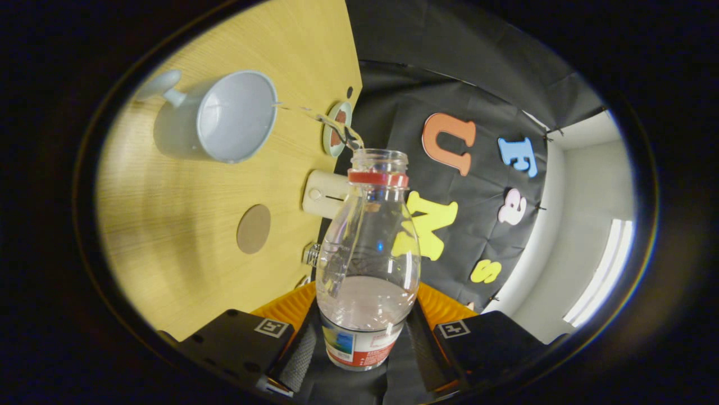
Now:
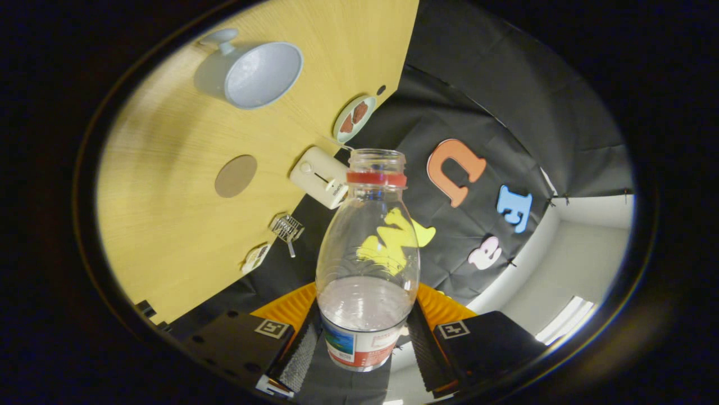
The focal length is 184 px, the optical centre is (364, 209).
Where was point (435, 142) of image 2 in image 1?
[421, 122]
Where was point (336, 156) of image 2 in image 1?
[336, 171]
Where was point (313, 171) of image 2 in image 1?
[324, 195]
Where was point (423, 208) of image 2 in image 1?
[437, 187]
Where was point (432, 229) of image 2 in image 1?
[454, 204]
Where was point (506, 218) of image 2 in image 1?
[516, 167]
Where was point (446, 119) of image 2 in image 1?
[421, 97]
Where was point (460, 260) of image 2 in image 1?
[492, 222]
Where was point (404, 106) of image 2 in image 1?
[378, 99]
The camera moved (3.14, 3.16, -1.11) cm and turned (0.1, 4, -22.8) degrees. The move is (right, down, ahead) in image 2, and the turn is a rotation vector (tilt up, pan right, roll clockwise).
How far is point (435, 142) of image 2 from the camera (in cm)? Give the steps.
Same point in image 1: (421, 122)
Lens distortion: too large to triangulate
Estimated depth ≈ 79.3 cm
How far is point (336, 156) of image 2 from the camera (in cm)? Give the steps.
Same point in image 1: (336, 171)
Lens distortion: too large to triangulate
Estimated depth ≈ 78.7 cm
